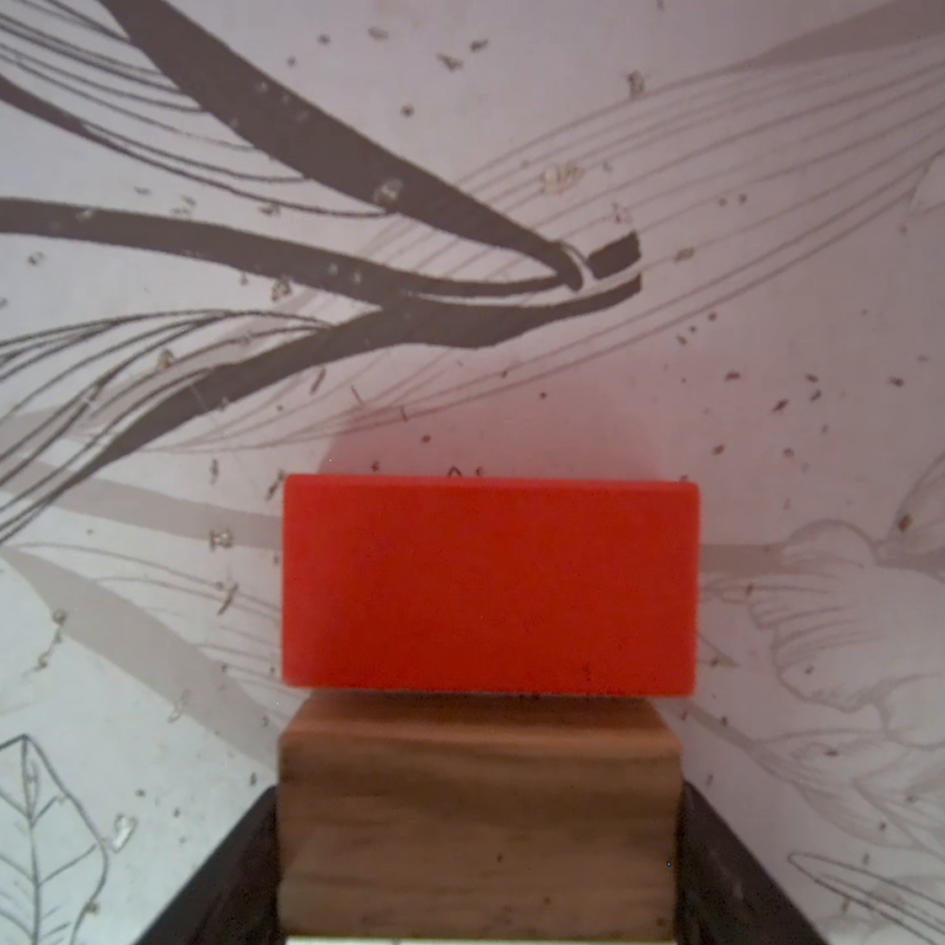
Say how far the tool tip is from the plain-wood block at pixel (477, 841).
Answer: 0.014 m.
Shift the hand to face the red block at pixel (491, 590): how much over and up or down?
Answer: Right 0.001 m, up 0.039 m.
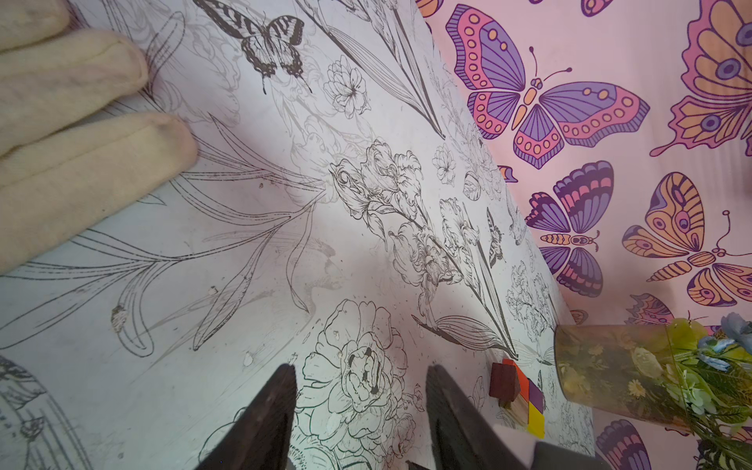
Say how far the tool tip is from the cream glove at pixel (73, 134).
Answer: 0.161 m.
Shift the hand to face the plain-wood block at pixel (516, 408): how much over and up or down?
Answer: Right 0.206 m, down 0.272 m.
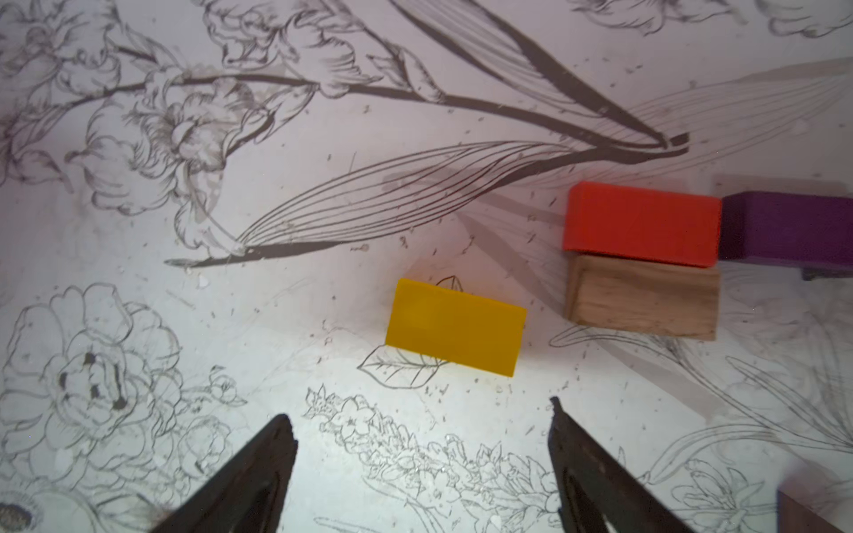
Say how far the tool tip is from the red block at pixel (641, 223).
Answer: 0.125 m.
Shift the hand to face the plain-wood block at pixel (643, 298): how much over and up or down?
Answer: Right 0.099 m, up 0.015 m.
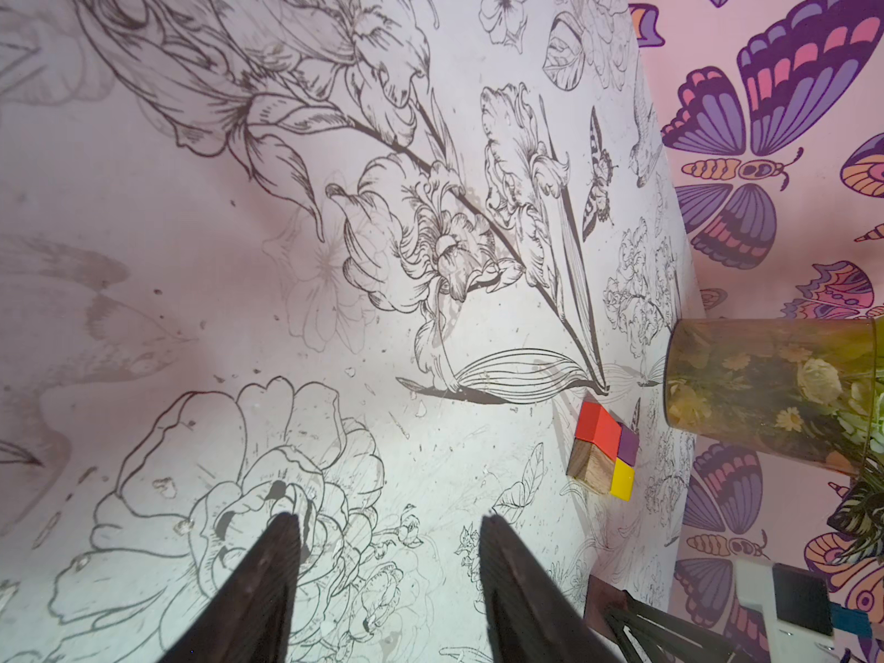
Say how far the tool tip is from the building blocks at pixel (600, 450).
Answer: 0.278 m.
